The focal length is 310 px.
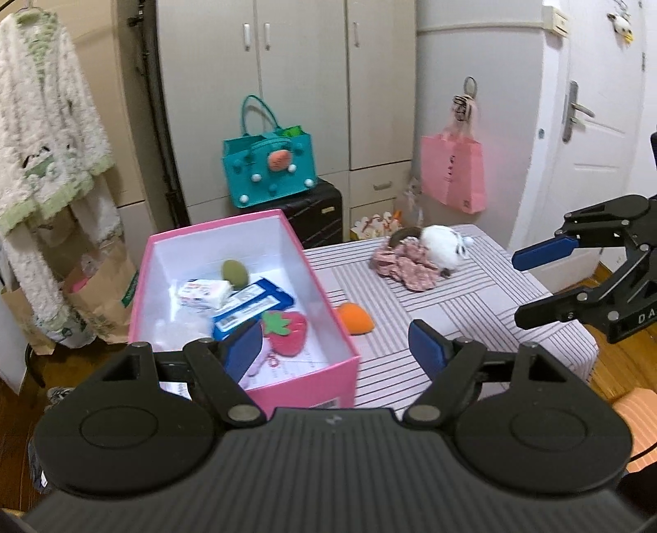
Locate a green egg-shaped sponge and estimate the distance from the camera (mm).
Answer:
[235,272], 444 mm

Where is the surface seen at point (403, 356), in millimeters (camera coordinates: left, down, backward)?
(-89, 129, -360)

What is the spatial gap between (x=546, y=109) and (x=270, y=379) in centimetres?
101.3

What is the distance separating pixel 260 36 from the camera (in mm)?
849

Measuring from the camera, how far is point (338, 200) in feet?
3.590

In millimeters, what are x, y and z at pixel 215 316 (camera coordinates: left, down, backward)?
(157, 86, -388)

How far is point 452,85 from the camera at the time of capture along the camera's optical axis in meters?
1.028

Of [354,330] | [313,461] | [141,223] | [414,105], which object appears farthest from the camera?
[414,105]

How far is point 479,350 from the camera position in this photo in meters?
0.090

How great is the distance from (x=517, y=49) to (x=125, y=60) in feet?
4.526

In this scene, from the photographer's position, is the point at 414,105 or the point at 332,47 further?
the point at 414,105

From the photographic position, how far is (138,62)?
89.3 centimetres

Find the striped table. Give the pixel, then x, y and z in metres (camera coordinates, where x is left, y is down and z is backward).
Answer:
(472, 311), at (-0.209, 0.087, -0.417)

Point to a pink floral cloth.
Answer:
[406, 265]

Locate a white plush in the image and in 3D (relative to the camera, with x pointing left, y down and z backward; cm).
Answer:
(443, 249), at (-17.7, -0.5, -46.2)

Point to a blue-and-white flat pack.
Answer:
(254,306)

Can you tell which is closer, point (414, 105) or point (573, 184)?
point (573, 184)

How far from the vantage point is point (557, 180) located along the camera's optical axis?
860mm

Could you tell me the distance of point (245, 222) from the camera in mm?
438

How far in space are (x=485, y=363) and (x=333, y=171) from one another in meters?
1.245

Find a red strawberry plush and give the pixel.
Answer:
(287, 330)

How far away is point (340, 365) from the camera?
23.0 cm

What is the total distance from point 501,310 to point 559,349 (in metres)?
0.115
